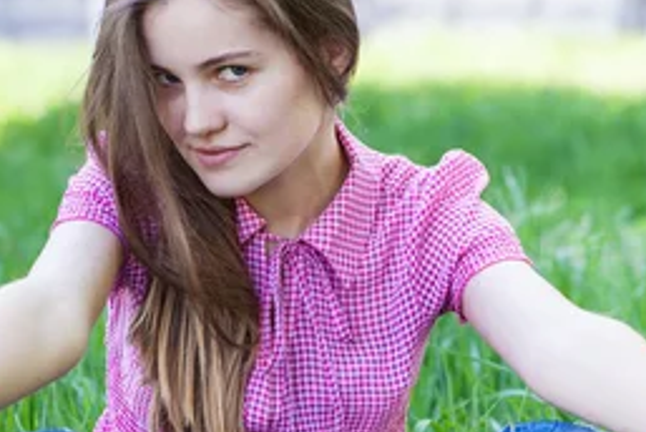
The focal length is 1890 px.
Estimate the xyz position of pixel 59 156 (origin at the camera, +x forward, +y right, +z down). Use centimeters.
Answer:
(683, -95, -21)

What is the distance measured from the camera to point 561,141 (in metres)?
6.89

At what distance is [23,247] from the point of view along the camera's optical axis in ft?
14.6

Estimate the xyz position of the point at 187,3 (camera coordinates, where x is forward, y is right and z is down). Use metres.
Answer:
(2.07, -0.15, -0.23)

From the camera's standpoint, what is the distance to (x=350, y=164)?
2287 mm

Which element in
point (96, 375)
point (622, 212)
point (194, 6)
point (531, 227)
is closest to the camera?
point (194, 6)

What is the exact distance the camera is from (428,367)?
2956 millimetres

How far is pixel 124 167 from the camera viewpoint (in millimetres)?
2145

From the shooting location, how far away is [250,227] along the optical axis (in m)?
2.24

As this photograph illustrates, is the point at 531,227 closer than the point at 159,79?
No

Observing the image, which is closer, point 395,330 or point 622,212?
point 395,330

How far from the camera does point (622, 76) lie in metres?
10.6

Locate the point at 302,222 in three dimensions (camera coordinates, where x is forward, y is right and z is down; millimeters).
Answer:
(2256, -24, 8)

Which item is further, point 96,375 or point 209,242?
point 96,375

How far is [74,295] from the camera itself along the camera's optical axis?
2.09 m

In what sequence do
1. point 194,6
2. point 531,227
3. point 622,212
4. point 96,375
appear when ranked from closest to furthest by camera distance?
point 194,6 → point 96,375 → point 531,227 → point 622,212

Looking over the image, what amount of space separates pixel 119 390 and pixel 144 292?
0.46 feet

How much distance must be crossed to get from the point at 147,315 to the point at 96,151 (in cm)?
20

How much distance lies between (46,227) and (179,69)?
278 cm

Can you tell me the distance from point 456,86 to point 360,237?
22.6ft

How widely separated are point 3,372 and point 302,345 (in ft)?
1.35

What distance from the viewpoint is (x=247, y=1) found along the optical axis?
2.08 meters

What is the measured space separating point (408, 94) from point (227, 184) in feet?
21.3
